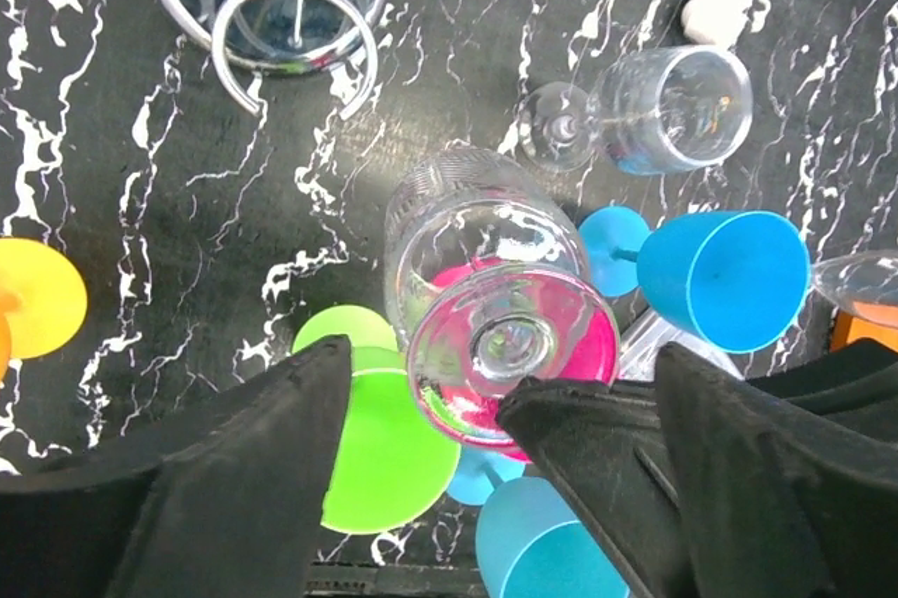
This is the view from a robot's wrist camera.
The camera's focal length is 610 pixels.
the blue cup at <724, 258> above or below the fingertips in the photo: above
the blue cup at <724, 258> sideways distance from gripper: 14.6 cm to the right
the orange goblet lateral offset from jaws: 30.3 cm to the left
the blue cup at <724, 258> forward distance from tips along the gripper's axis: 18.8 cm
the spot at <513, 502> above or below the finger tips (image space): below
